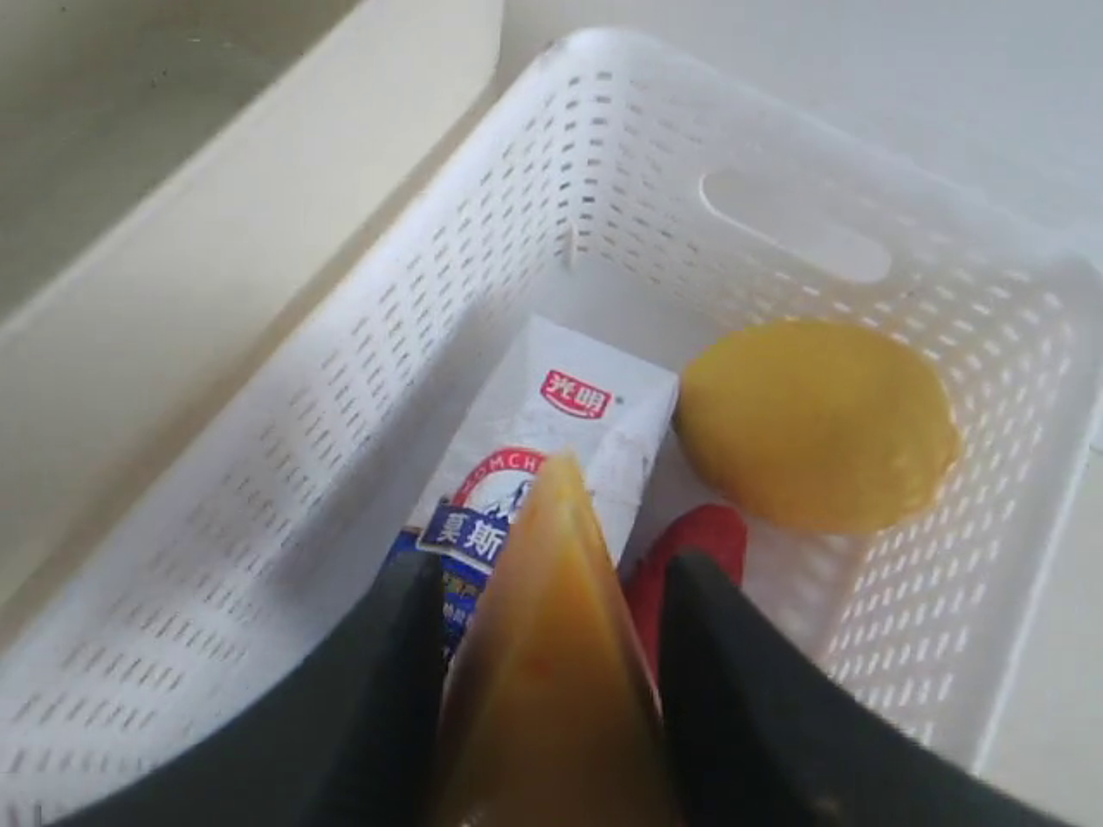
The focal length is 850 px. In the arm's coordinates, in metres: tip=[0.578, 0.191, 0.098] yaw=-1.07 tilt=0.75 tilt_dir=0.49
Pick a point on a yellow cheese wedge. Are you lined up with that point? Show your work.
Yellow cheese wedge: pixel (548, 743)
Spot straight below the gripper: (558, 617)
Error right in the image ~ -0.002 m
Error up in the image ~ -0.016 m
Image right, in the arm's axes = (cos(yaw), sin(yaw)) = (cos(-1.07), sin(-1.07)) = (0.480, -0.877)
Image up, in the arm's axes = (-sin(yaw), cos(yaw)) = (0.877, 0.480)
Move = error right * image right + error up * image up = -0.002 * (0.480, -0.877) + (-0.016) * (0.877, 0.480) = (-0.015, -0.006) m
Goal = tip + move = (0.578, 0.191) + (-0.015, -0.006) = (0.563, 0.185) m
Distance to move = sqrt((-0.015)**2 + (-0.006)**2) = 0.016 m
Lined up (within 0.02 m)? 0.016 < 0.02, so yes
